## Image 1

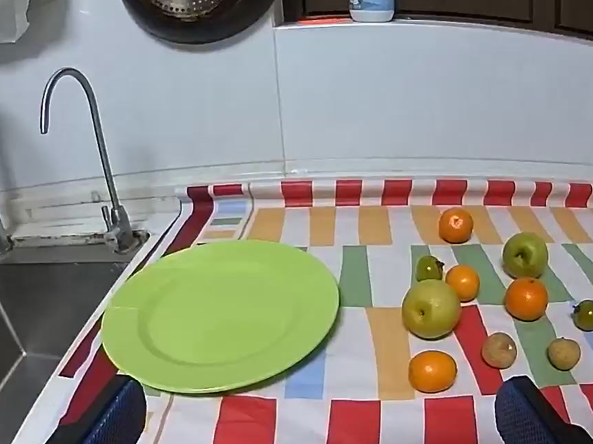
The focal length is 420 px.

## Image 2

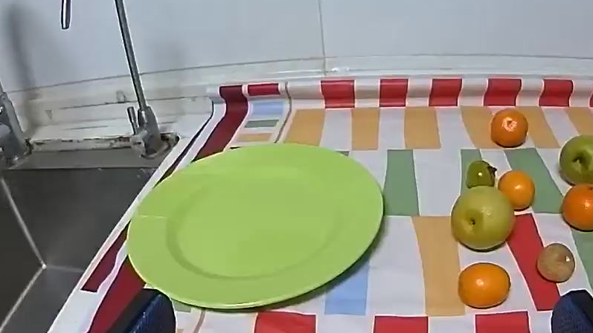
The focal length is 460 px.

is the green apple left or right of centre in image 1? right
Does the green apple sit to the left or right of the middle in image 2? right
